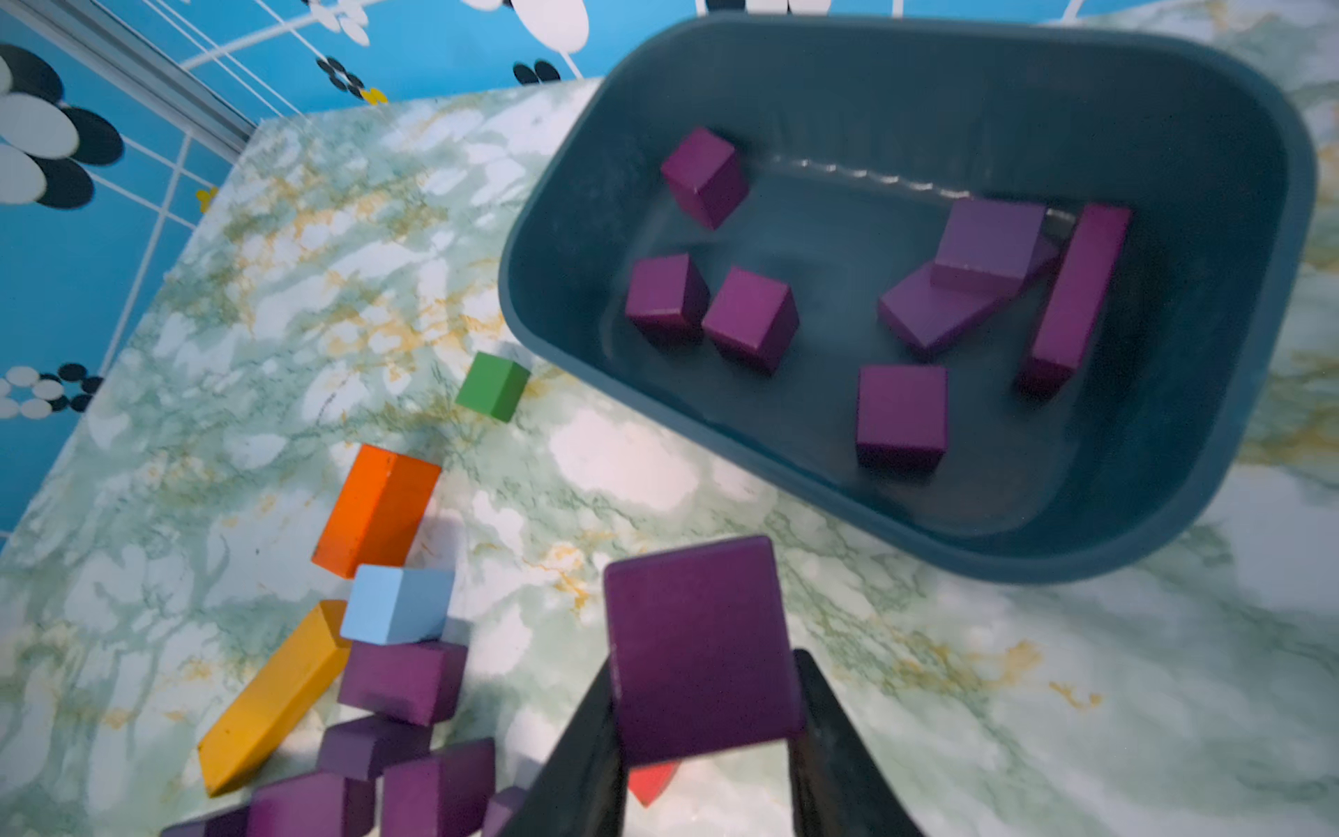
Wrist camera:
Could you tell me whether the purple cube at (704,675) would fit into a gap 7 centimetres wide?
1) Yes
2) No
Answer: 1)
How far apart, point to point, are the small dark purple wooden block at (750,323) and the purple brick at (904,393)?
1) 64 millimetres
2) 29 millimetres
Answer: 1)
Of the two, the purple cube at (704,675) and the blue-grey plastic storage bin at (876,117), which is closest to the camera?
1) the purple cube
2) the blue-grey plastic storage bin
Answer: 1)
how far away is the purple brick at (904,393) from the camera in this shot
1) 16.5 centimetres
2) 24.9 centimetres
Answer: 1)
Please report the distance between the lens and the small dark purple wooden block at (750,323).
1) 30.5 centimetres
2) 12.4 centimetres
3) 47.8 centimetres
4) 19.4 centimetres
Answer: 4)
